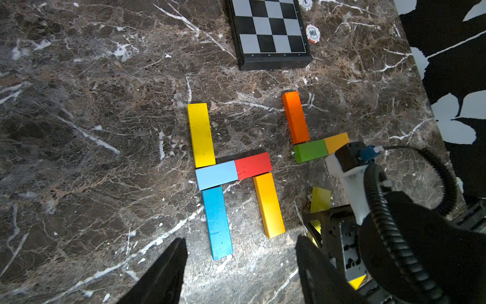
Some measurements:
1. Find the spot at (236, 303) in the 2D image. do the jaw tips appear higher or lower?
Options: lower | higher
higher
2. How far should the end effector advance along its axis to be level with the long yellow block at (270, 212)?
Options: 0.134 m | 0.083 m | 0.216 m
0.134 m
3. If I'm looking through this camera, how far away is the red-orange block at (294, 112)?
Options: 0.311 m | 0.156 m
0.311 m
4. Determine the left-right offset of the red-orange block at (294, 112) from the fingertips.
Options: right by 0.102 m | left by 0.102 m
right by 0.102 m
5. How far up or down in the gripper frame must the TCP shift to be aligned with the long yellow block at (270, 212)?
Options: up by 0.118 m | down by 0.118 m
down by 0.118 m
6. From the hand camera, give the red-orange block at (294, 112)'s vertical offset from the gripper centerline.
up by 0.001 m
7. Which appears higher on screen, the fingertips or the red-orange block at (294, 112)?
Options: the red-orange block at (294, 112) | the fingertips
the red-orange block at (294, 112)
